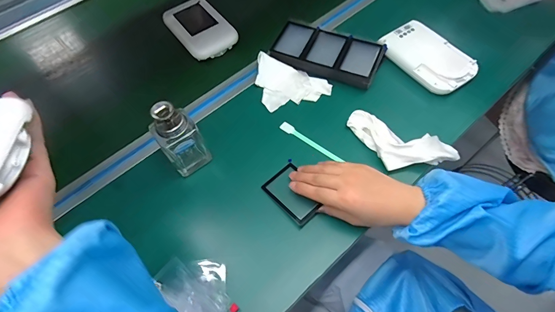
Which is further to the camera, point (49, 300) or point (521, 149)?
point (521, 149)

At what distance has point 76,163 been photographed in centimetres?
72.8

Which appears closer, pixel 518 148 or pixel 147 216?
pixel 147 216

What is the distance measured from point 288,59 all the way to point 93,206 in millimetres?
372

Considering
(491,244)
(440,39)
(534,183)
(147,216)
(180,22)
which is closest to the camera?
(491,244)

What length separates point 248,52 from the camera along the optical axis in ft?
2.620

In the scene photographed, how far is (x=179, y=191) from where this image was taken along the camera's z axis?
46.9 centimetres

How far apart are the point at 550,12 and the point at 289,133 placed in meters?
0.536

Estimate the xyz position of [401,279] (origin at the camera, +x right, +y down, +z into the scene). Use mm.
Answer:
(187, 186, 472)

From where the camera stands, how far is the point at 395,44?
538mm

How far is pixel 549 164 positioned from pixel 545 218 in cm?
42.0

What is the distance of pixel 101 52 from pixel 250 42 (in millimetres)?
372

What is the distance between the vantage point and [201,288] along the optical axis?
14.91 inches

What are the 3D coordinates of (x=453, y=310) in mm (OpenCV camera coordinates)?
(246, 215, 436)

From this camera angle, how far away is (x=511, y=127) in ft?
2.368

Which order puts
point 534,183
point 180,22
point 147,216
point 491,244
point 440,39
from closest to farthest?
point 491,244, point 147,216, point 440,39, point 180,22, point 534,183

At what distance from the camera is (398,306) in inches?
17.29

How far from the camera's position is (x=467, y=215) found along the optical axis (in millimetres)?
339

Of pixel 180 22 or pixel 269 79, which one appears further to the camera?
pixel 180 22

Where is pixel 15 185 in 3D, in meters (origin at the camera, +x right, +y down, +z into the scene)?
(-0.195, 0.022, 0.233)

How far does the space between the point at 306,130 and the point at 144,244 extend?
28.5 centimetres

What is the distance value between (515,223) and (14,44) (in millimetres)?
966

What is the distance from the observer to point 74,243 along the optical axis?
212 mm
